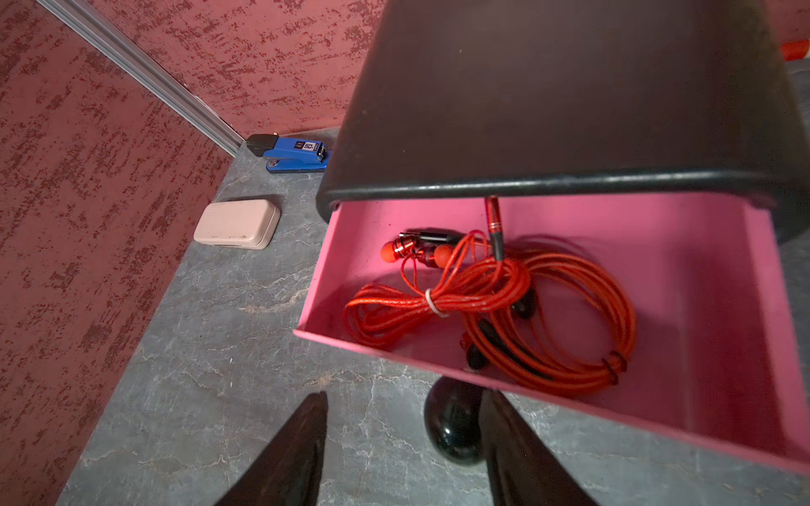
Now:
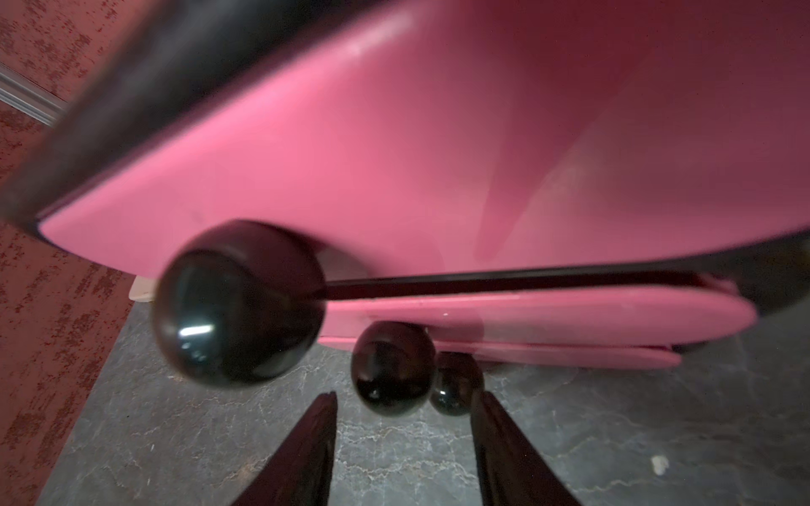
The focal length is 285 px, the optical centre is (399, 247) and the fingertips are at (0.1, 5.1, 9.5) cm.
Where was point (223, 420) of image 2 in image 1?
[300, 344]
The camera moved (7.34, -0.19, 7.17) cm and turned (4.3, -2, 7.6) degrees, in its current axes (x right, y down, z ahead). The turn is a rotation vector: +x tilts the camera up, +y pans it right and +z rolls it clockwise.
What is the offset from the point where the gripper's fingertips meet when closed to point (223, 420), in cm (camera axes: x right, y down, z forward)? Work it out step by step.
In image 1: (300, 344)
Lens distortion: small
Without the rotation = (300, 344) rotated by (-4.3, 2, -7.6) degrees = (323, 379)
Parallax in x = 323 - 223 = 100 px
Pixels from centre = 323 - 399 = -76 px
Depth = (focal length × move right - pixels from centre × move ahead) / parallax = (285 × 7.34 - (-76) × 7.17) / 100 = (2091.9 - (-544.92)) / 100 = 2636.82 / 100 = 26.4 cm
Right of the camera ≈ -16.3 cm
Down from the camera ≈ 15.0 cm
From the fingertips = (right, down, depth) - fingertips = (-16.3, 15.0, 26.4) - (0.1, 5.1, 9.5) = (-16.4, 9.9, 16.9) cm
Would the fingertips close on that exact spot? no
